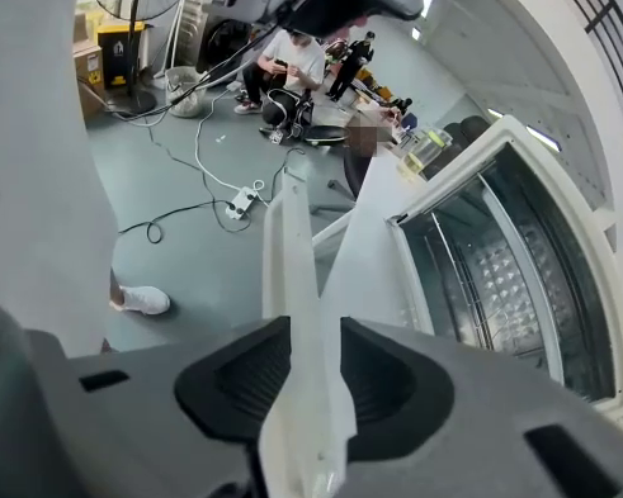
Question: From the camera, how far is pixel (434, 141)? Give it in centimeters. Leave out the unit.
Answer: 40.1

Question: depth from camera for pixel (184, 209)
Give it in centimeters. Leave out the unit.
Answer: 84.3

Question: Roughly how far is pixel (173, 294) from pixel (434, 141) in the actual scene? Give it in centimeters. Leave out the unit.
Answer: 106.0

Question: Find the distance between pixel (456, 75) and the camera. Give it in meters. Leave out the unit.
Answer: 3.392

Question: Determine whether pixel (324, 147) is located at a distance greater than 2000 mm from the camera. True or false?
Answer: false

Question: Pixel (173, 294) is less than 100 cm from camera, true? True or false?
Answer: true

